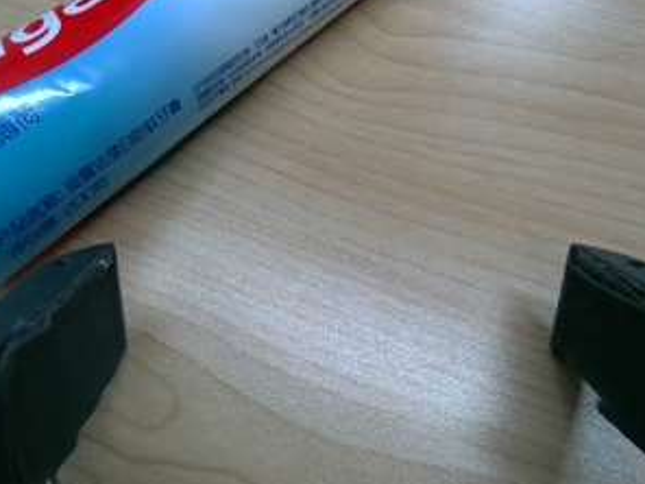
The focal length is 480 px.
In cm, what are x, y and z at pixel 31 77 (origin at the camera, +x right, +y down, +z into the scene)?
(-5.4, -3.1, 8.5)

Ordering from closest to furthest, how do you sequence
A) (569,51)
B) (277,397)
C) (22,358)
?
(22,358) → (277,397) → (569,51)

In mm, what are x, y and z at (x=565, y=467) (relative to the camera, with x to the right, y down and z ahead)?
(46, 43, 92)

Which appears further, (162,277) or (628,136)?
(628,136)

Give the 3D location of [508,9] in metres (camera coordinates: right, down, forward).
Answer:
(0.058, -0.072, 0.149)

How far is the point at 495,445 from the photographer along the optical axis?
9.4 centimetres

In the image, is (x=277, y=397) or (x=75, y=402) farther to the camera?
(x=277, y=397)

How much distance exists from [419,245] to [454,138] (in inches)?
1.32

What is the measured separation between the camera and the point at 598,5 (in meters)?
0.152

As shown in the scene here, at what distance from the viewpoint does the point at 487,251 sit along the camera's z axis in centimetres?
11.2

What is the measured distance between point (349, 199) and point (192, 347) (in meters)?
0.050

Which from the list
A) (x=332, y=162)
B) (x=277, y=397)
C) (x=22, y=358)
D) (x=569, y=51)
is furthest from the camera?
(x=569, y=51)

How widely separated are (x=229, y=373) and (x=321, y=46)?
3.79 inches

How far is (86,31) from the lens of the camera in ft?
0.301

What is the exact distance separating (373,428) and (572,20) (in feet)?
0.444

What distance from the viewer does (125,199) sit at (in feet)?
0.373

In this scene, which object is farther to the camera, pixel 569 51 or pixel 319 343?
pixel 569 51

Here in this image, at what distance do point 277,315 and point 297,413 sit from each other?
21 mm

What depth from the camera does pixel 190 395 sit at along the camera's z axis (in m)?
0.095

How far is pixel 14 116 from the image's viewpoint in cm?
8.2

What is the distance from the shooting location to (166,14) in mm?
99

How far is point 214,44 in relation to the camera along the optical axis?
105mm

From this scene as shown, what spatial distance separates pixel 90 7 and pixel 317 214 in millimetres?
66
